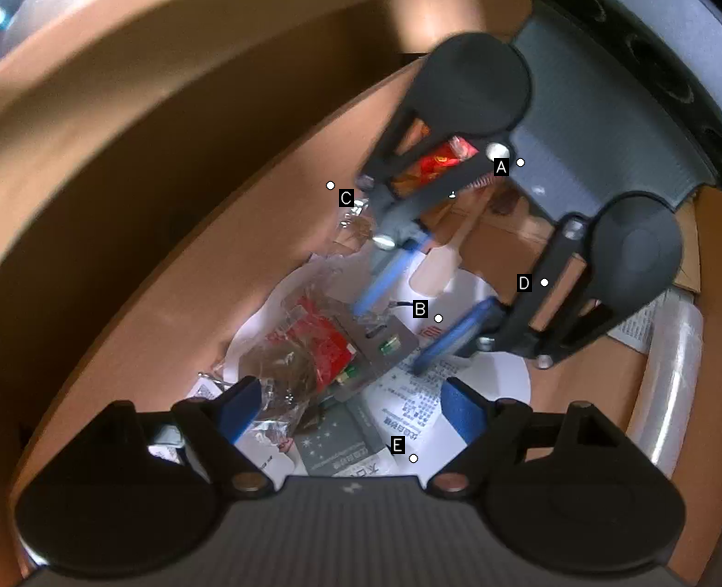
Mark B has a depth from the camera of 227 mm.
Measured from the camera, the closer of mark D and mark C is mark D.
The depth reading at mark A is 122 mm.
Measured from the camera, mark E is 186 mm away.
